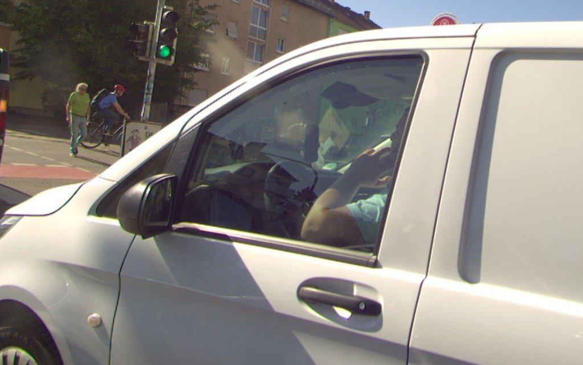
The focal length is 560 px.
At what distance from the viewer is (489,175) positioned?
1529 mm

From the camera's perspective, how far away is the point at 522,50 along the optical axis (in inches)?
48.4

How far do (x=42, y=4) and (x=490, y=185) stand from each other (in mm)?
29837

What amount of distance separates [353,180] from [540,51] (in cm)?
195

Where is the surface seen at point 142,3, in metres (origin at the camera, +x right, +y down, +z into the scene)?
(-6.79, -8.00, 26.60)

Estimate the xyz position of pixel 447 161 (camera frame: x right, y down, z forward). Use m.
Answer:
(0.40, -0.05, 1.41)

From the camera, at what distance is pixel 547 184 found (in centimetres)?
145

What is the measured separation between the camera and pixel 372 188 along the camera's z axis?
10.5 feet

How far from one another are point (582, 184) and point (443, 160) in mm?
378

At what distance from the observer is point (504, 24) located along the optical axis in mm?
1234

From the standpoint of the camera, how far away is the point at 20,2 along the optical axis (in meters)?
31.6

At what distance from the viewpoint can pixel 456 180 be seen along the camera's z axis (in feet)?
5.22

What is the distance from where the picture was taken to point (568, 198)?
1431mm

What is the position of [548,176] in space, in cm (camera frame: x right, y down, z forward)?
(70, -1, 145)

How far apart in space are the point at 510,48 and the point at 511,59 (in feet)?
0.17

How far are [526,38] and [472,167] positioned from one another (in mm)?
477

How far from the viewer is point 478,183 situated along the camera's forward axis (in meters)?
1.56

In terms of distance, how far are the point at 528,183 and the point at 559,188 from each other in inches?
3.3
